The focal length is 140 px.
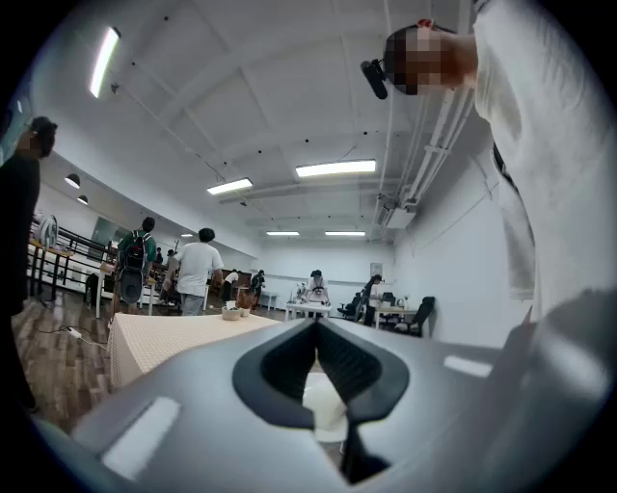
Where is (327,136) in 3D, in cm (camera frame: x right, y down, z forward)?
(28.8, -201.9, 228.4)

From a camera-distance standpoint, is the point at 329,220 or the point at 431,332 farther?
the point at 329,220

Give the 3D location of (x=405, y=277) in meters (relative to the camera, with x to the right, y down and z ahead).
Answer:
(2.775, 0.932, 3.834)

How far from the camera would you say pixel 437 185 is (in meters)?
2.208

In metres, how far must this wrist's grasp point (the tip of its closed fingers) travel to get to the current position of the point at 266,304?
6.156

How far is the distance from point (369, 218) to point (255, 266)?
4.997 meters

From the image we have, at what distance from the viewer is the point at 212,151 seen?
2625mm

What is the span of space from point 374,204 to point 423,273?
2179mm

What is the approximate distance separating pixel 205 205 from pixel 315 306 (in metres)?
4.233

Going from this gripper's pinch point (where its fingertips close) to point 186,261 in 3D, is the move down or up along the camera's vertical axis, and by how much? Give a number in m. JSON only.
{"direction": "down", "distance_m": 0.142}

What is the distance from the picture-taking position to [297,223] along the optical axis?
5.203 meters

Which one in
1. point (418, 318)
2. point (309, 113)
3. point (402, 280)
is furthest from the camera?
point (402, 280)

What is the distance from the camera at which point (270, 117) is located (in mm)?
1999

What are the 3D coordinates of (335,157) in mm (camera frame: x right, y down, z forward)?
(481, -1828, 2696)

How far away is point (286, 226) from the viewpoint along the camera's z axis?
213.71 inches

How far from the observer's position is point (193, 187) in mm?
3291

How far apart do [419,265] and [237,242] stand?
584.1 cm

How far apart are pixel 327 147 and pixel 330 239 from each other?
3.703 metres

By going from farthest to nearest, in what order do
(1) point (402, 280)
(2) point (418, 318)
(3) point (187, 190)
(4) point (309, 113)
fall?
(1) point (402, 280) > (3) point (187, 190) > (2) point (418, 318) > (4) point (309, 113)

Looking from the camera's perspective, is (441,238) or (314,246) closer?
(441,238)

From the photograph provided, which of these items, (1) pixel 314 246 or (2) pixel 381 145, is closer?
(2) pixel 381 145

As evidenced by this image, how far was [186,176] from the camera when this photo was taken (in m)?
3.018

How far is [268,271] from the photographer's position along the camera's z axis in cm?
601.1

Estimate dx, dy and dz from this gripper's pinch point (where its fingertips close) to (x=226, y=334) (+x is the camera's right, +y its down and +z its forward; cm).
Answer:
(-54.1, 49.9, 64.3)

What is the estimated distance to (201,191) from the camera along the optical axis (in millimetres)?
3582

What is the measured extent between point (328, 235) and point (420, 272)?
352.9cm

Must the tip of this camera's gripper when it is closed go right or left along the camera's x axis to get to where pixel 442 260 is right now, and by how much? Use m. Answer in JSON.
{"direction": "right", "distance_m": 2.317}
